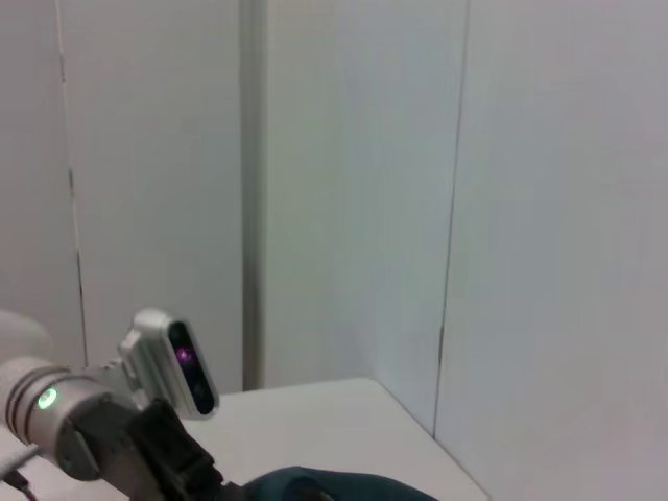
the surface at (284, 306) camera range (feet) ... 4.2
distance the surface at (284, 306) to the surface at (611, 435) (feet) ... 2.8
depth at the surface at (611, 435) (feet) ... 1.7
